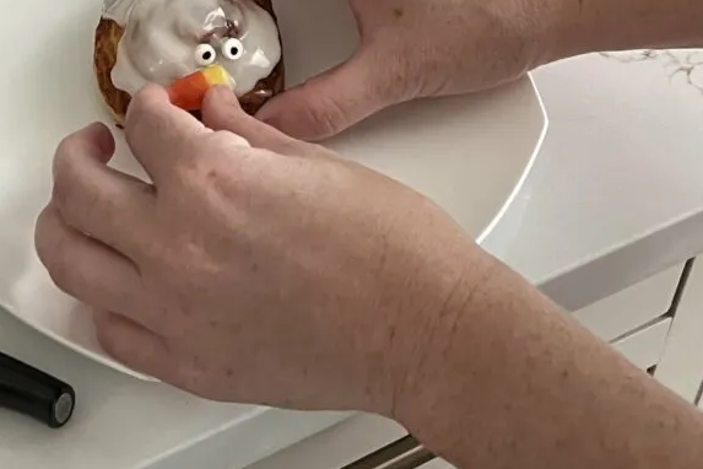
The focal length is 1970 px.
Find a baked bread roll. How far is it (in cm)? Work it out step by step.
Location: (187, 38)
Edge pixels: (93, 41), (277, 36)
Span in pixels = sqrt((277 - 93)^2 + (41 - 36)^2) = 184 px
Real span: about 7.1 cm
Distance from the camera = focal length * real span / span in pixels = 1970 * 7.1 / 184 = 76.0 cm
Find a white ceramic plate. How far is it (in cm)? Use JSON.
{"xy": [39, 90], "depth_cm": 77.6}
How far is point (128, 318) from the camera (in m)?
0.68
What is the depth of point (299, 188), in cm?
67.5
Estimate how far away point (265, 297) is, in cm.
66.2
